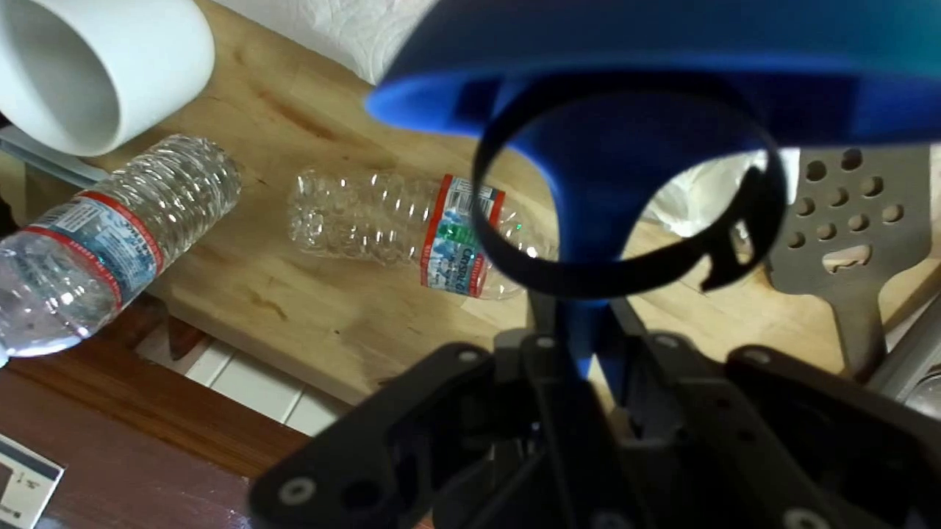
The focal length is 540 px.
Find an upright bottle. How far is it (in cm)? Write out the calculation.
Location: (111, 235)
Endpoints: (73, 195), (138, 295)
Size in the image = sqrt((138 - 73)^2 + (295 - 195)^2) = 119 px
True size: about 6.3 cm
Depth = focal length * true size / size in the image = 540 * 6.3 / 119 = 28.6 cm
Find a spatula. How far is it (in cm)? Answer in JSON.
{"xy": [886, 239], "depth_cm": 32.4}
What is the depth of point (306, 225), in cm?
36.0
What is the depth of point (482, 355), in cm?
12.2
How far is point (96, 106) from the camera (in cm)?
29.8
